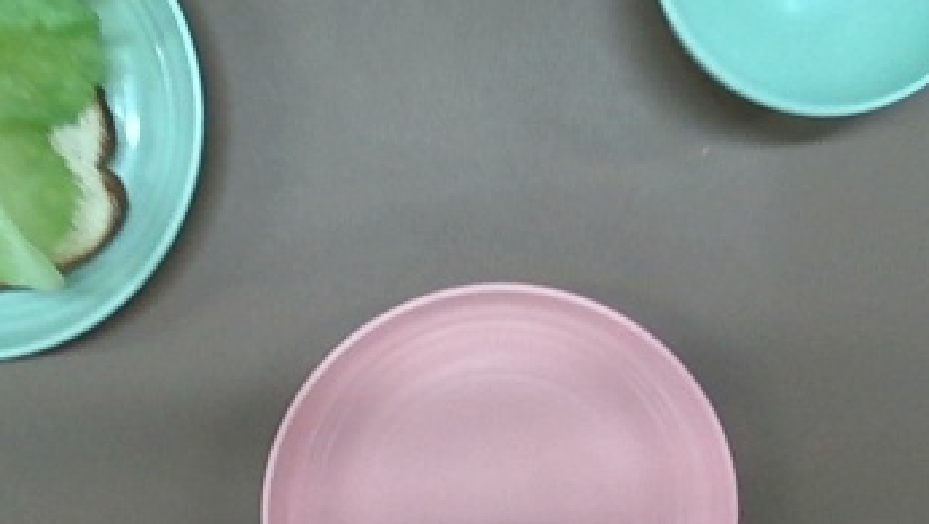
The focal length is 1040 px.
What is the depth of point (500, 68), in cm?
43.0
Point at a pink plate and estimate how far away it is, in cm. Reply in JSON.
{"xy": [500, 476], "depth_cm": 45.6}
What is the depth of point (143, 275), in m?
0.416
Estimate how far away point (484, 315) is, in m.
0.436
